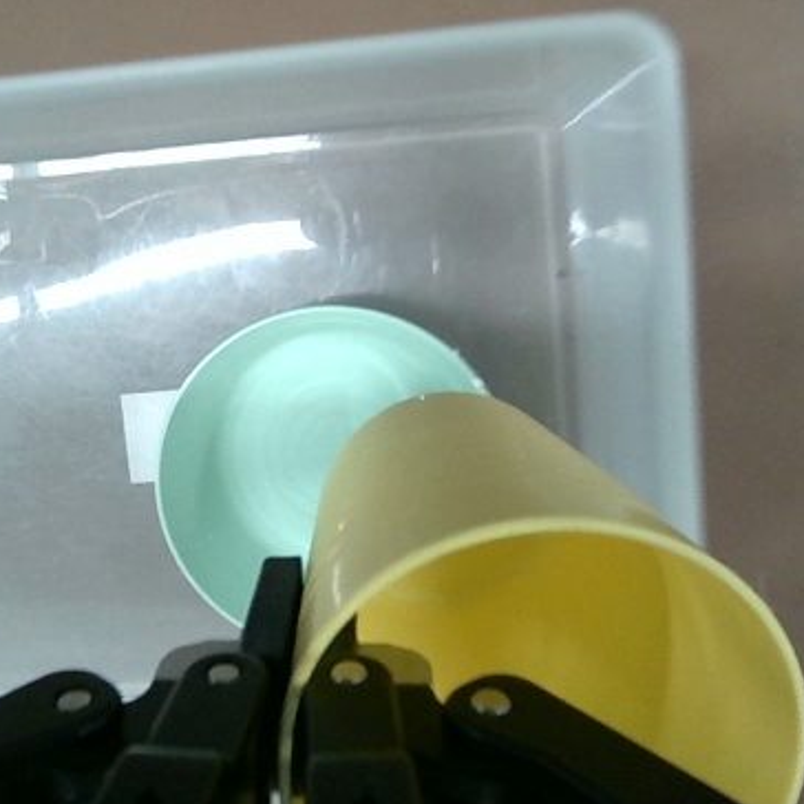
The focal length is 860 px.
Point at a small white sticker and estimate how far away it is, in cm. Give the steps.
Position in the image: (144, 409)
Edges: (150, 392), (150, 482)
Span in the image = 482 - 392 = 90 px
Actual span: about 3.6 cm
Distance from the camera = focal length * actual span / span in the image = 860 * 3.6 / 90 = 34.4 cm
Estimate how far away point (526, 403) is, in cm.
32.7
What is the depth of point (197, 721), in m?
0.11
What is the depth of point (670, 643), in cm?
16.2
